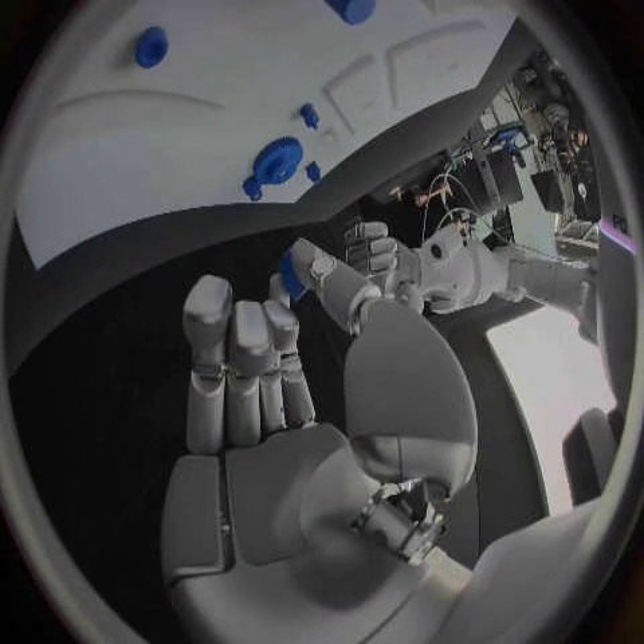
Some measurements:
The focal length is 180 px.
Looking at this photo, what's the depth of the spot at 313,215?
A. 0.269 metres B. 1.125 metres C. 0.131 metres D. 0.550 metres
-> D
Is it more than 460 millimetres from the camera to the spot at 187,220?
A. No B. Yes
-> A
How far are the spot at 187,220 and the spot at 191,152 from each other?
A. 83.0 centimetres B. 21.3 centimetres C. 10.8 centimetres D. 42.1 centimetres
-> C
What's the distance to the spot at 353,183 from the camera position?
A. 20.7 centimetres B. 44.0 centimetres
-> B
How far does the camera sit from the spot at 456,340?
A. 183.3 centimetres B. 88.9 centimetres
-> A
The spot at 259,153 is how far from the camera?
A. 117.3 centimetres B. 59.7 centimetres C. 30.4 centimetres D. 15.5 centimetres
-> D
